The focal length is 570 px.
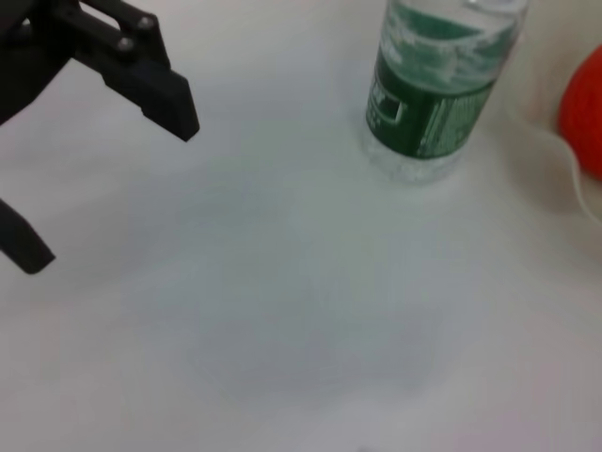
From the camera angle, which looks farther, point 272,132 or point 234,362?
point 272,132

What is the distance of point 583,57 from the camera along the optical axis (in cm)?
35.1

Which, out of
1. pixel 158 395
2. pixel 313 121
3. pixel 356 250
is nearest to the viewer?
pixel 158 395

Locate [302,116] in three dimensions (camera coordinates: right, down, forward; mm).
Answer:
(-3, -69, 352)

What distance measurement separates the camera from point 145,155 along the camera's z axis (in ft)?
1.096

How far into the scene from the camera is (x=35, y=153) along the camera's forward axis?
33.2 centimetres

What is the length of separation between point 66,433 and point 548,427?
0.734 feet

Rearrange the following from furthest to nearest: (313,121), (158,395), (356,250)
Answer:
(313,121), (356,250), (158,395)

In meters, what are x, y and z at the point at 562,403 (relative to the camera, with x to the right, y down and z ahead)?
(0.123, 0.084, 0.276)

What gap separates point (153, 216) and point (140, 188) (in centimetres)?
2.0

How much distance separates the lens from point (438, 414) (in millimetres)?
272

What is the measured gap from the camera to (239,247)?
30.9 cm

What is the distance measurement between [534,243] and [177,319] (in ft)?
0.645

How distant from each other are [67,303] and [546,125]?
0.287 m

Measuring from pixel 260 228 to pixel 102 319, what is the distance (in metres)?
0.093

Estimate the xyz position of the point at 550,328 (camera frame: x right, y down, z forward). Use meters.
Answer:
(0.124, 0.051, 0.294)

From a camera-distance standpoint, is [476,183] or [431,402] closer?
[431,402]

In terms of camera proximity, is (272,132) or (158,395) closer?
(158,395)

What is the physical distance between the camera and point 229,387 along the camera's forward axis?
0.900 feet

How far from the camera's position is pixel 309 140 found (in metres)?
0.344

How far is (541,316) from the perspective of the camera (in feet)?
0.972

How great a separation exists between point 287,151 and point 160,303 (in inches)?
4.55

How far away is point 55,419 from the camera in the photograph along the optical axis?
266 mm
